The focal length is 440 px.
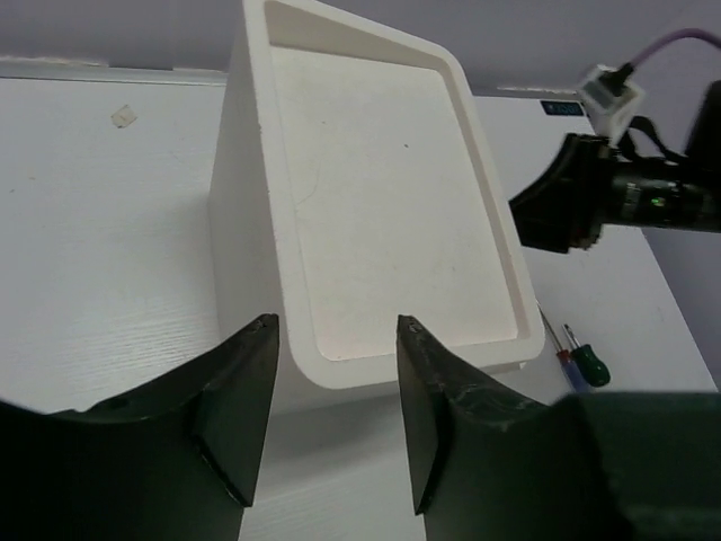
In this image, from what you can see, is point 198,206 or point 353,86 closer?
point 353,86

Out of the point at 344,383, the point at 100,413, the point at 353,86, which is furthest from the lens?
the point at 353,86

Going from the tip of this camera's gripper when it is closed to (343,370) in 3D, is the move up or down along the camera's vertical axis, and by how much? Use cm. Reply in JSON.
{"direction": "down", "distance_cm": 3.2}

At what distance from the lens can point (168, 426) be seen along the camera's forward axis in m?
0.07

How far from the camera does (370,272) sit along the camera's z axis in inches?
11.33

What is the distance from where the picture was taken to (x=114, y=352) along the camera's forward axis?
0.43m

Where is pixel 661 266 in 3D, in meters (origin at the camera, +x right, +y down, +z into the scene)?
(0.594, -0.016, 0.839)

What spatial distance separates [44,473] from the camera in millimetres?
44

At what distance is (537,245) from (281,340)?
0.954 feet

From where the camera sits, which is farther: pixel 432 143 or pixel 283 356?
pixel 432 143

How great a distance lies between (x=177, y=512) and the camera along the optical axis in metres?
0.07

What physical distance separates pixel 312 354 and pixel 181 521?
0.15 metres

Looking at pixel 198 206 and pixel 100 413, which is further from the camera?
pixel 198 206

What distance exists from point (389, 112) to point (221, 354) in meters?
0.28

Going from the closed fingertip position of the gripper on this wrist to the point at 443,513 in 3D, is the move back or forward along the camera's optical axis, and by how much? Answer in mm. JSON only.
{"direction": "back", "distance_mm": 73}

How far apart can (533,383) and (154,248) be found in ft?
1.67

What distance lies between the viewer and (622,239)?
2.554 ft

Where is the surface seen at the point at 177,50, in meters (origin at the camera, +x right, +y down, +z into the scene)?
(-0.224, -0.288, 0.561)

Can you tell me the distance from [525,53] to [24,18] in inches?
28.37

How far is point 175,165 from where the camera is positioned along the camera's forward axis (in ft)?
1.71

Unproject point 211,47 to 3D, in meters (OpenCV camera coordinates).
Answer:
(-0.184, -0.297, 0.573)

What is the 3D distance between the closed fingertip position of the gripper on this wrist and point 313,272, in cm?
12.6

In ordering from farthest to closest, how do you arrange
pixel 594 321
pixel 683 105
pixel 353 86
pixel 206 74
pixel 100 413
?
pixel 683 105, pixel 594 321, pixel 206 74, pixel 353 86, pixel 100 413

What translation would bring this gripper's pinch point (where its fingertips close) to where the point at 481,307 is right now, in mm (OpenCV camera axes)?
(97, 6, 162)

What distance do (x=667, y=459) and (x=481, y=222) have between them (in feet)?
1.06

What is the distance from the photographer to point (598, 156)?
1.193 feet

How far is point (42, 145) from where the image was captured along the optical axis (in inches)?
18.72
